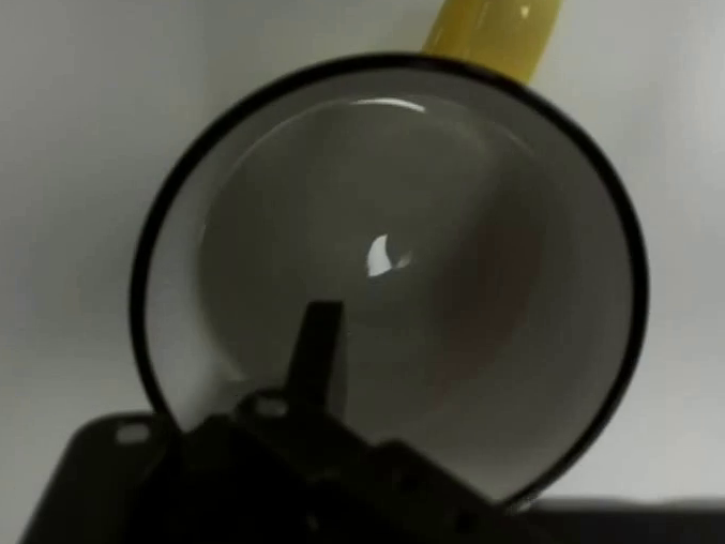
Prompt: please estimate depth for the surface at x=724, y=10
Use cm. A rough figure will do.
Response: About 21 cm.

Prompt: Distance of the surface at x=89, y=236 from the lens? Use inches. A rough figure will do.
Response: Close to 9 in.

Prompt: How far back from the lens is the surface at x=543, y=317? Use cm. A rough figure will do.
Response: 19 cm, roughly.

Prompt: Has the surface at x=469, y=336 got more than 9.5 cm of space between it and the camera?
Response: yes

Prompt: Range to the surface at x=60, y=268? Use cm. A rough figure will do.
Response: That's 23 cm.

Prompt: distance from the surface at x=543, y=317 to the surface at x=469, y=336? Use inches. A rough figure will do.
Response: It comes to 1 in.

